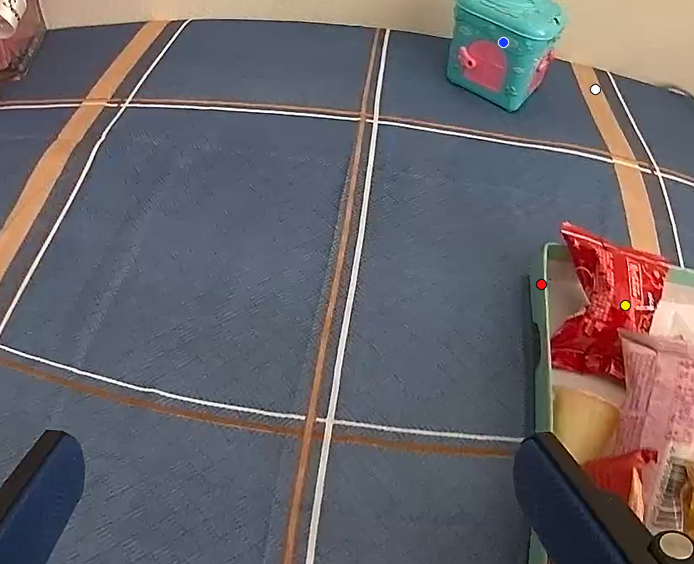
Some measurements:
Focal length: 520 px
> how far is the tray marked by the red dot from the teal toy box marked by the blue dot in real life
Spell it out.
Twenty centimetres
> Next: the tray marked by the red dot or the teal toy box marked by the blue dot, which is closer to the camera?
The tray
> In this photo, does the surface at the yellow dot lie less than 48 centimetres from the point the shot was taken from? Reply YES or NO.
YES
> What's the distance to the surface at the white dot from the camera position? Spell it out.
Forty-four centimetres
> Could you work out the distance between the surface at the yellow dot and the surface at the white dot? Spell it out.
Thirty centimetres
